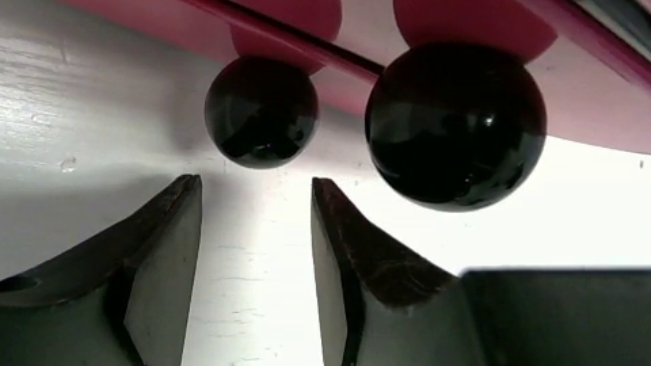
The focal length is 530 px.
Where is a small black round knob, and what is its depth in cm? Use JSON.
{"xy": [456, 110], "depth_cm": 8.0}
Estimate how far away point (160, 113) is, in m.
0.165
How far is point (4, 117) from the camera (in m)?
0.140
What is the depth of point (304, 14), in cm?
9.3
